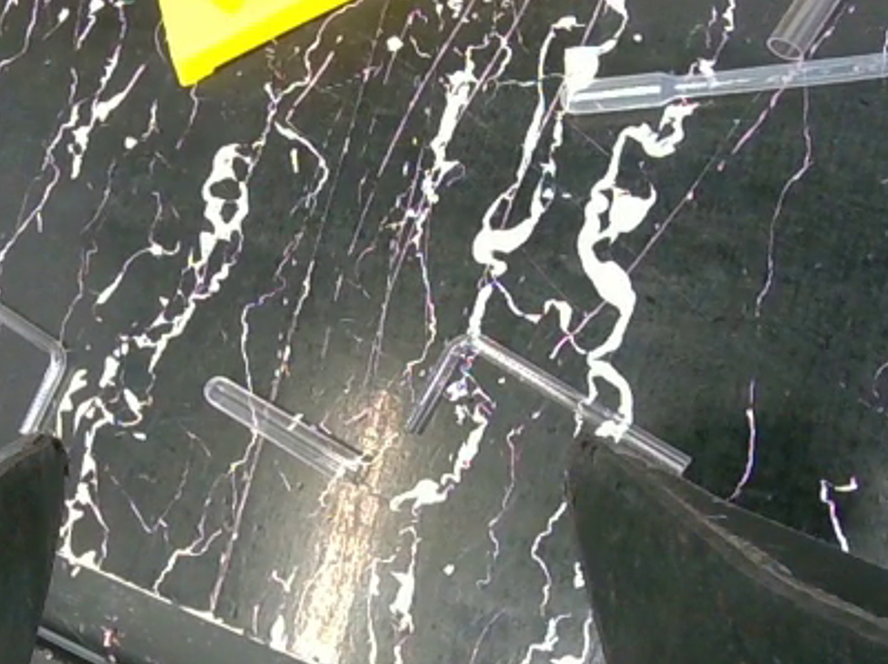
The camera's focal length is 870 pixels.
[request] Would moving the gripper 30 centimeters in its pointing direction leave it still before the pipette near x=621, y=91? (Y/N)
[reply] N
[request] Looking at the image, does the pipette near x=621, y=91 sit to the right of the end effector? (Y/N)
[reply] Y
